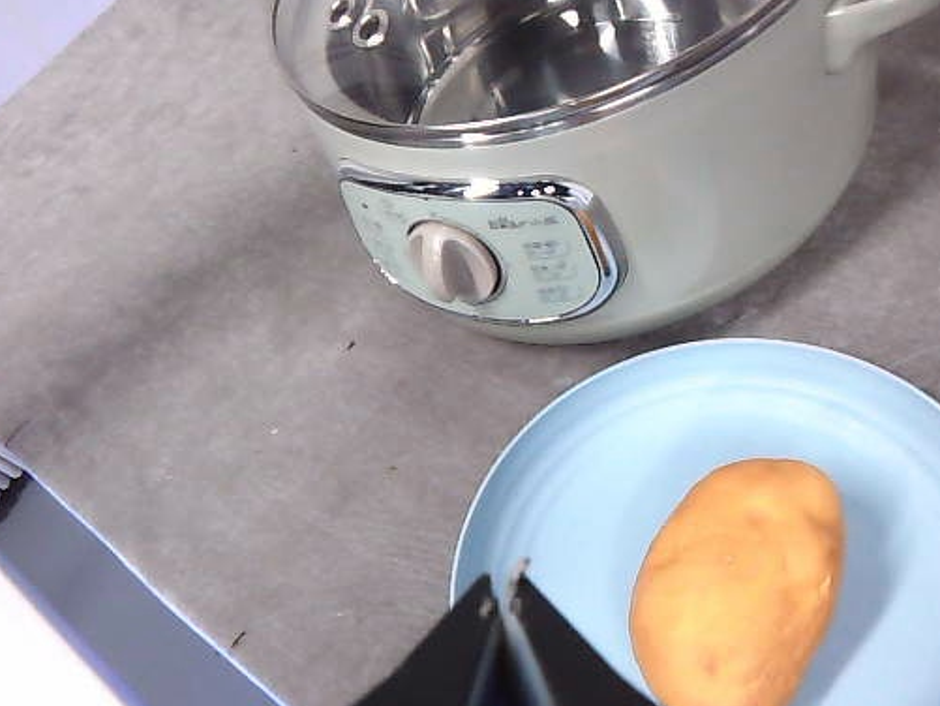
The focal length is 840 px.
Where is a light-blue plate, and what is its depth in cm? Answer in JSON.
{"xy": [584, 457], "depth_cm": 35.8}
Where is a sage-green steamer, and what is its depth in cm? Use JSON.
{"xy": [734, 190], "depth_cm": 31.4}
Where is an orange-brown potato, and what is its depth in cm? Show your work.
Location: (742, 588)
Opposite edges: (650, 547), (825, 632)
Apparent size = √((825 − 650)² + (632 − 547)²) = 195 px
Real size ≈ 6.0 cm
Depth = focal length × real size / apparent size = 840 × 6.0 / 195 = 25.8 cm
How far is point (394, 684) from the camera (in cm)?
9.4
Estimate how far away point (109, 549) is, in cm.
42.7
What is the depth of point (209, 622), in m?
0.384
